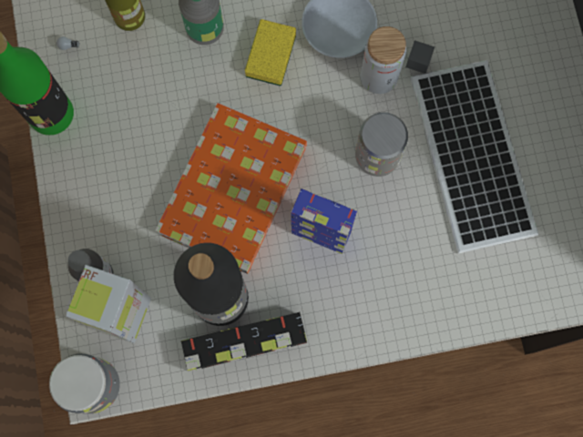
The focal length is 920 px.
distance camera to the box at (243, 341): 1.40 m
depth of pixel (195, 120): 1.52 m
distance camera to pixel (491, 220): 1.46 m
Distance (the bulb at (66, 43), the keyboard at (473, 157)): 0.69 m
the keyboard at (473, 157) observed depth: 1.48 m
